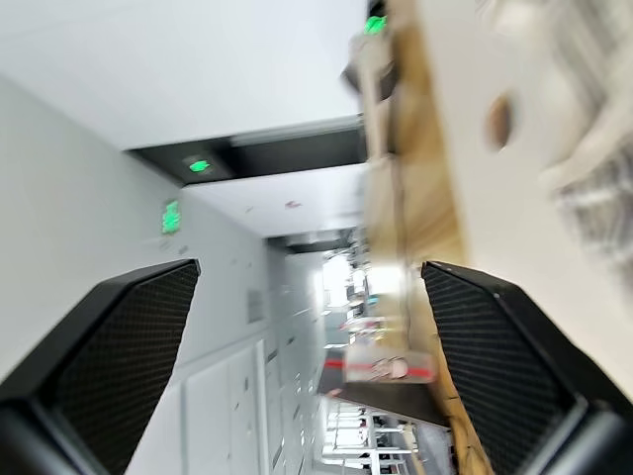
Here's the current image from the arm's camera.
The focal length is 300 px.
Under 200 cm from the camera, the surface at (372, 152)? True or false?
true
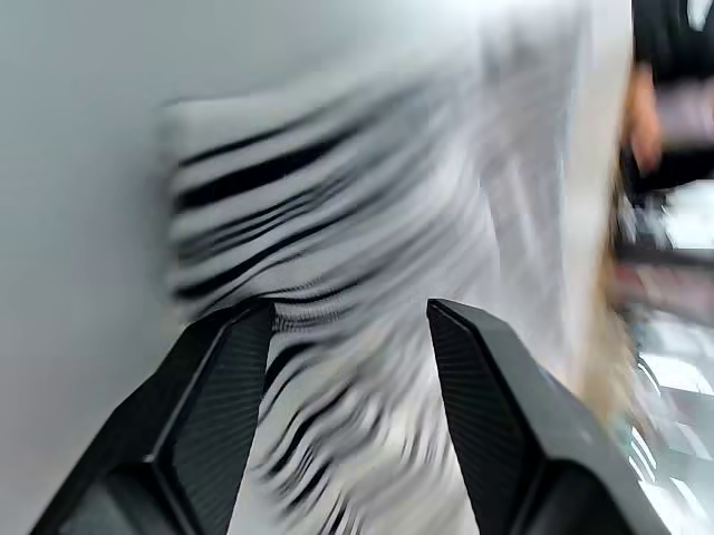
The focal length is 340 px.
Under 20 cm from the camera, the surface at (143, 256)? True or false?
true
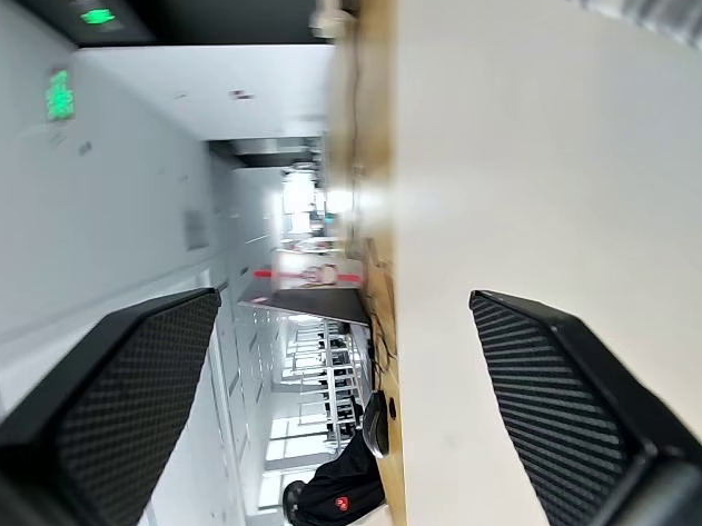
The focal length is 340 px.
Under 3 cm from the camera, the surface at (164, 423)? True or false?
false
